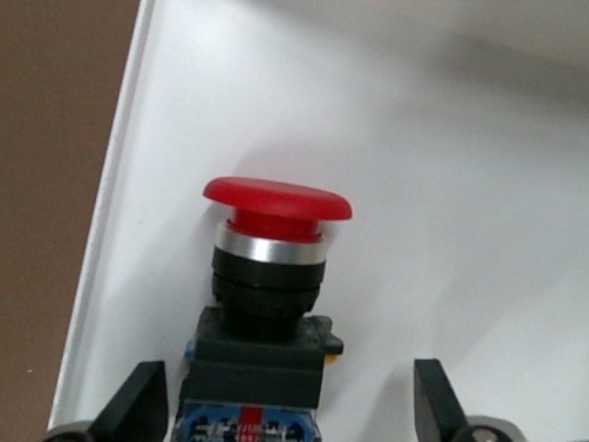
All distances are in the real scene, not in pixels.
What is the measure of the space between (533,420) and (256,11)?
15.8cm

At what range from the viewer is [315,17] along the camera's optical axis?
0.503 feet

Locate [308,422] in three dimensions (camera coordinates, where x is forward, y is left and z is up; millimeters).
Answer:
(136, -4, -50)

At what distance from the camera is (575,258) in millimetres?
172

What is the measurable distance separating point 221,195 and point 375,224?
55 millimetres

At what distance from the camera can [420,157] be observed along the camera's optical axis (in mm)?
162

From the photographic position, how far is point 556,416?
0.580ft

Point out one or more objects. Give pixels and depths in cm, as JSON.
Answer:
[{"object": "red-capped button", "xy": [273, 279], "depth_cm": 12.8}]

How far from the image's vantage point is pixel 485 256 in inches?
6.63

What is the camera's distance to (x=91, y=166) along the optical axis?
0.977ft

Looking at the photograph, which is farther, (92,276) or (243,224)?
(92,276)

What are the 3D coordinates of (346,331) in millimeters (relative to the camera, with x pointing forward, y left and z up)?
(167, -16, -34)

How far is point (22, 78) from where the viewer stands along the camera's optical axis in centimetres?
28.9

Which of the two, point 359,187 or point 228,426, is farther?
point 359,187

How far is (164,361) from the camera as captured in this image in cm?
16.1

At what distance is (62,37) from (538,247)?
0.261 m

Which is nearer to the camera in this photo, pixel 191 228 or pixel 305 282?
pixel 305 282

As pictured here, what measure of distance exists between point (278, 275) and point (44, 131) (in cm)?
22.0
